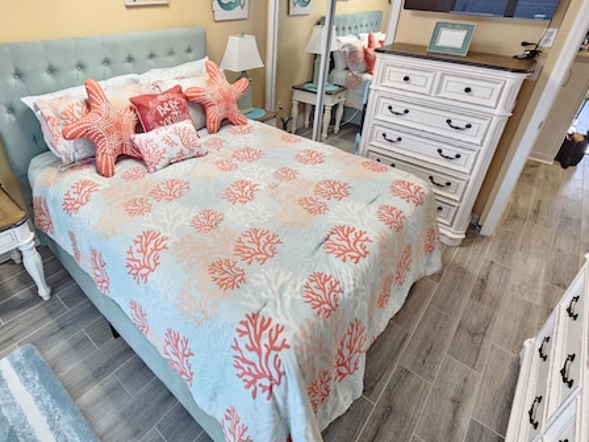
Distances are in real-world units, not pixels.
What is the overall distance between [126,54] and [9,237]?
135 cm

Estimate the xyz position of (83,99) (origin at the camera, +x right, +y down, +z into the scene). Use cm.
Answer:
(-119, -69, 173)

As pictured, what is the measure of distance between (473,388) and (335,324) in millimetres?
960

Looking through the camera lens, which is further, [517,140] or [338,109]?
[338,109]

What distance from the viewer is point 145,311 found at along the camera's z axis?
4.09 ft

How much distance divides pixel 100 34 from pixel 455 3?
231 centimetres

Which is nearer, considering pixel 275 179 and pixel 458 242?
pixel 275 179

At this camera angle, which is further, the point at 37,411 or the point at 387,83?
the point at 387,83

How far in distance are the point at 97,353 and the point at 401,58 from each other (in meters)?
2.49

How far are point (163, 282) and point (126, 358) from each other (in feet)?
2.52

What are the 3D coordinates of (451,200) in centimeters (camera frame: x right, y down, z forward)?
(107, -16, 249)

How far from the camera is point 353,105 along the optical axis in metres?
3.76

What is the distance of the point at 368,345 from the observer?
1483mm

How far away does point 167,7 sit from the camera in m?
2.29

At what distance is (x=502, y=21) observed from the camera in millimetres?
2130

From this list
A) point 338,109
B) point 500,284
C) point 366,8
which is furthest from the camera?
point 338,109

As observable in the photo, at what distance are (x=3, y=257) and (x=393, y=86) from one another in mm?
2837

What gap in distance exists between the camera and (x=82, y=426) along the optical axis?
1.41 metres

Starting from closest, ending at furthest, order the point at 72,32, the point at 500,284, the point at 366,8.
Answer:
the point at 72,32 < the point at 500,284 < the point at 366,8

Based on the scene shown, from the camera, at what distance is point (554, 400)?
1215 mm

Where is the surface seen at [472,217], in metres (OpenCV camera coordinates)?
(1.33, -0.05, 2.76)

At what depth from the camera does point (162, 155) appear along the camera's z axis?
176cm

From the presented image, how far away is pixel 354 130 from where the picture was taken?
13.1 ft
